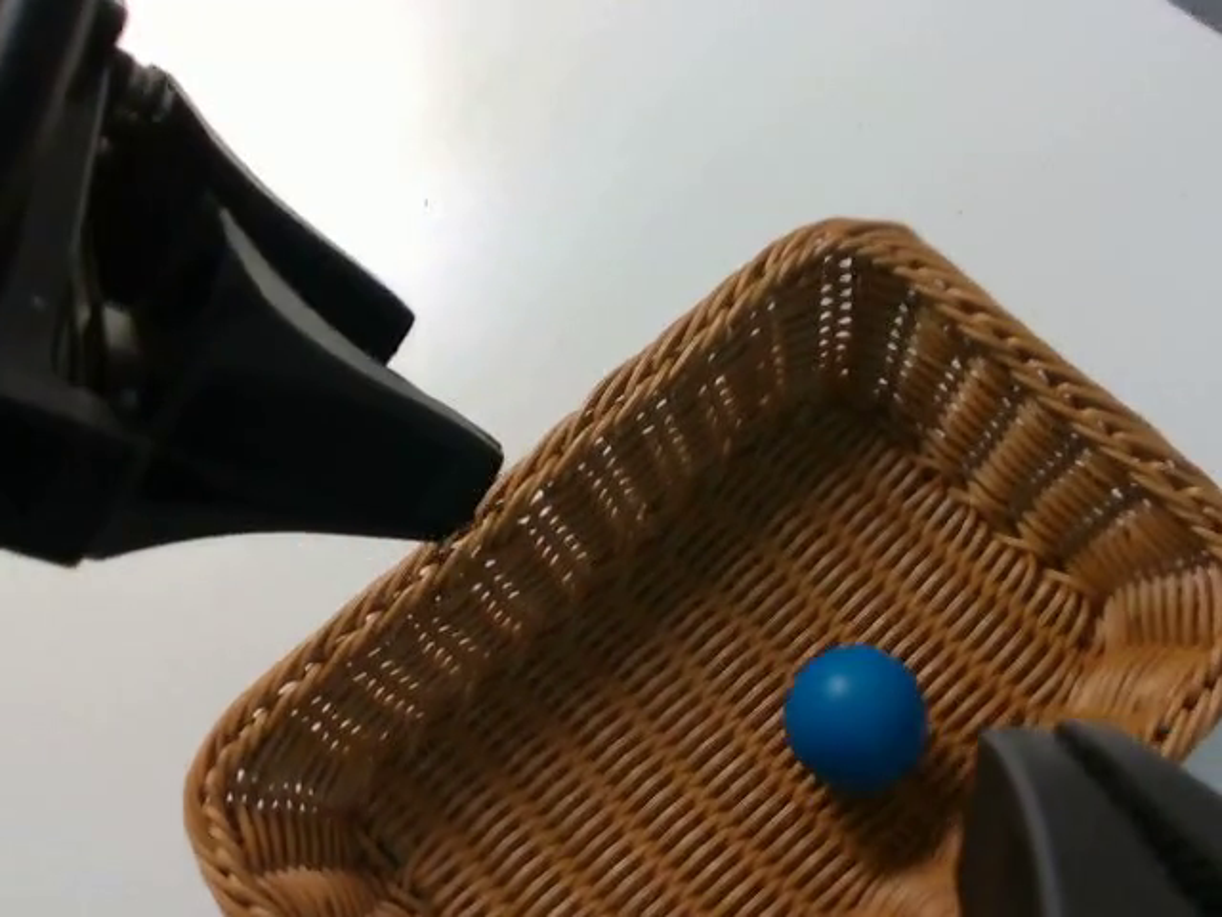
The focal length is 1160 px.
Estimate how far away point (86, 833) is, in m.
0.416
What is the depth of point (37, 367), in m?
0.148
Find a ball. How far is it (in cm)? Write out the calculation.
Position in the image: (858, 717)
Opposite edges: (819, 656), (894, 782)
Apparent span = √((894 - 819)² + (782 - 656)²) = 147 px
Actual span ≈ 4.4 cm
Distance = focal length × actual span / apparent span = 1160 × 4.4 / 147 = 34.7 cm
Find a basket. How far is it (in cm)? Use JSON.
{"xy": [631, 518], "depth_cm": 41.5}
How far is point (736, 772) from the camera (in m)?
0.389
